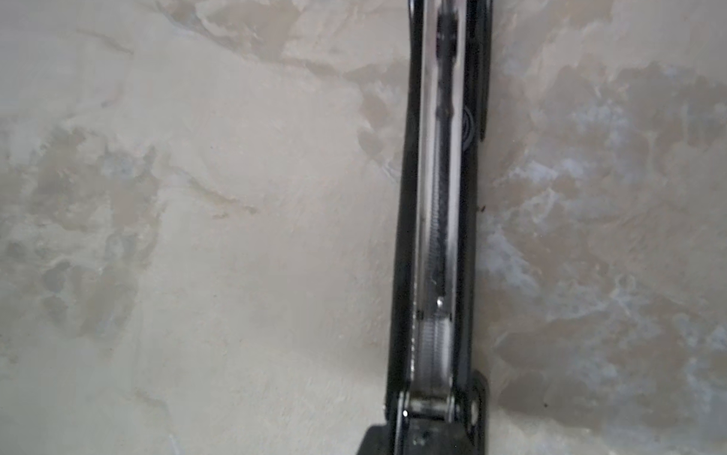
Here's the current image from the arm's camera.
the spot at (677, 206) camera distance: 117mm
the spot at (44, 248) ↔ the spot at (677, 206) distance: 254mm
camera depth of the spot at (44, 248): 200mm
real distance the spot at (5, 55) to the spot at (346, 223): 199mm
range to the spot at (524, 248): 131mm
